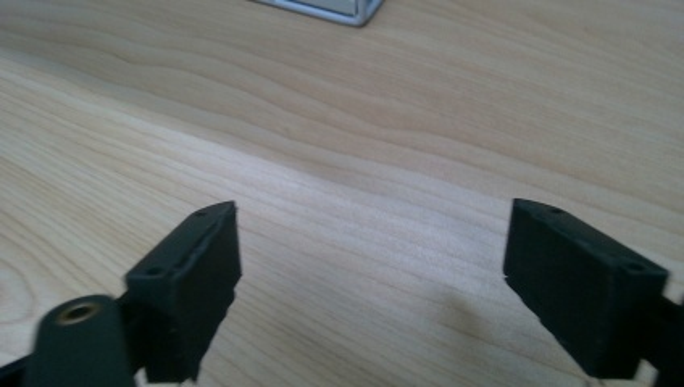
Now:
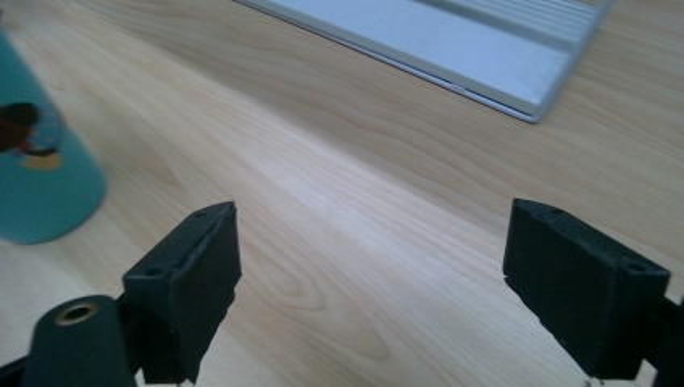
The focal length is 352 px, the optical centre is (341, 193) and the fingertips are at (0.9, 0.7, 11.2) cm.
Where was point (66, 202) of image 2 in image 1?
out of view
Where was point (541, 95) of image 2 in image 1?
out of view
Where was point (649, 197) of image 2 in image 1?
[490, 92]
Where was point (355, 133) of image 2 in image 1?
[126, 70]
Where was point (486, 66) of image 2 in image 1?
out of view
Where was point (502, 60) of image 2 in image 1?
out of view
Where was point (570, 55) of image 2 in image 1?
out of view
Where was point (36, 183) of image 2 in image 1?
out of view
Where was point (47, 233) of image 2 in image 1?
out of view
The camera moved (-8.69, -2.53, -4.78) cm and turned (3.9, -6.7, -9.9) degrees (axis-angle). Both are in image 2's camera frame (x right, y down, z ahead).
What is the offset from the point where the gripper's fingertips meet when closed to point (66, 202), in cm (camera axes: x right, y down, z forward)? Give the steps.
Match in image 1: out of view, so can't triangulate
Estimated depth ~ 18.9 cm
Right of the camera = (x - centre x) * depth / focal length = (66 - 341) * 18.9 / 352 = -14.8 cm
Down from the camera = (y - centre y) * depth / focal length = (202 - 193) * 18.9 / 352 = 0.5 cm
Offset = (right, down, depth) - fingertips = (-14.8, 0.5, 18.9) - (0.9, 0.7, 11.2) = (-15.7, -0.2, 7.7) cm
Would closing now pinch that exact spot? no
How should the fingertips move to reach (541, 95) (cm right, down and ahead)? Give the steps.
Match in image 1: out of view, so can't triangulate
Estimated depth ~ 24.0 cm
Right of the camera ~ 13.8 cm
Down from the camera ~ -6.7 cm
Offset = (right, down, depth) - fingertips = (13.8, -6.7, 24.0) - (0.9, 0.7, 11.2) = (12.9, -7.4, 12.8) cm
Would closing now pinch that exact spot? no
